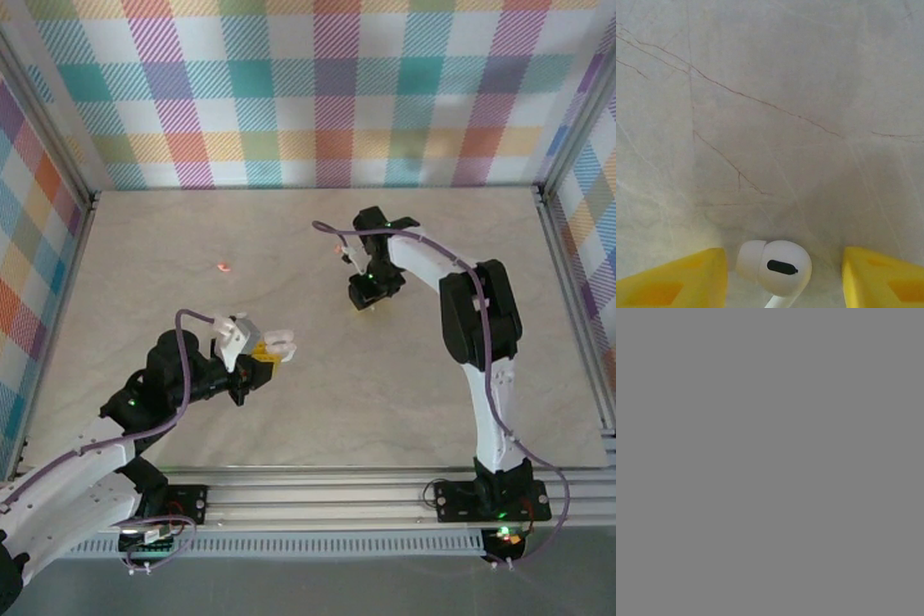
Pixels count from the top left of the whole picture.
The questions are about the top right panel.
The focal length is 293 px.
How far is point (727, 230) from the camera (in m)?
0.092
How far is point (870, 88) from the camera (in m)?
0.076
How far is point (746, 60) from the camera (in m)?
0.076
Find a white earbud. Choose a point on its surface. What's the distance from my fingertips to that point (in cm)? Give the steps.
Where the fingertips would meet: at (783, 263), depth ≈ 9.3 cm
White earbud: at (780, 267), depth ≈ 8.3 cm
Forward = object depth - fingertip depth = 8.3 - 9.3 = -1.0 cm
Right of the fingertips ≈ -0.1 cm
Down from the fingertips ≈ -0.3 cm
Distance = √(forward² + right² + down²) = √((-1.0)² + (-0.1)² + (-0.3)²) = 1.0 cm
